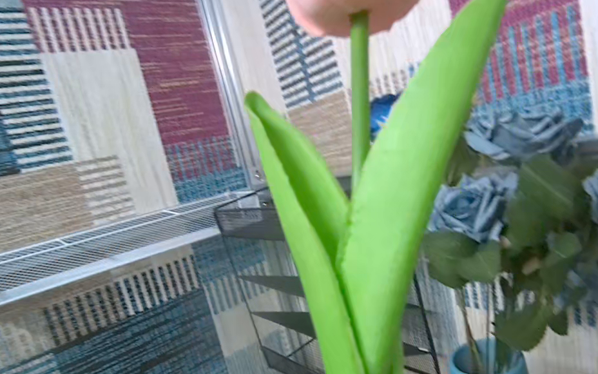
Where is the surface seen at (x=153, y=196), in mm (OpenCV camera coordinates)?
(-252, 23, 827)

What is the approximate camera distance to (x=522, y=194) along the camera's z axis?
0.891 ft

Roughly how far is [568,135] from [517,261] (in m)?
0.105

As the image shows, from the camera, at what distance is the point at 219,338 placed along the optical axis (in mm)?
866

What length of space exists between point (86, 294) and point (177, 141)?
291mm

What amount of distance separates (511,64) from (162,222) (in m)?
0.593

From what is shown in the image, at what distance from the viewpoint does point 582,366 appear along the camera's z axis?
1.464ft

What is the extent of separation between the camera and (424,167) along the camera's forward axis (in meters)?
0.091

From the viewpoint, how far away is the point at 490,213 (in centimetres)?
32.7

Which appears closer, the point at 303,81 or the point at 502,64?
the point at 502,64

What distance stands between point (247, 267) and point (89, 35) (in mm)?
459

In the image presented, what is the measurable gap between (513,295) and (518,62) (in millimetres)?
223

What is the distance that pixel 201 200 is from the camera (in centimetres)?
84.4

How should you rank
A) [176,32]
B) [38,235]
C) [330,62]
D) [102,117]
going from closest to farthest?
[330,62] < [38,235] < [102,117] < [176,32]

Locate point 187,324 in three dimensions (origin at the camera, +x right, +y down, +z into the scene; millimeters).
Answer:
(-205, 246, 836)

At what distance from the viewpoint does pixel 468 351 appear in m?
0.410

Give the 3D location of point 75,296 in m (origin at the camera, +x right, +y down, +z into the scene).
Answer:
(-0.354, 0.171, 0.747)

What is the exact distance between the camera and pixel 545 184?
0.261 meters

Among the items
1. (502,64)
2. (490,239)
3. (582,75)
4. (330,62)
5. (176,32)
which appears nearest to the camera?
(490,239)

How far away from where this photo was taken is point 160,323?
2.656 ft

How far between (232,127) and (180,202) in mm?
176

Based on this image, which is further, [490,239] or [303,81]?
[303,81]
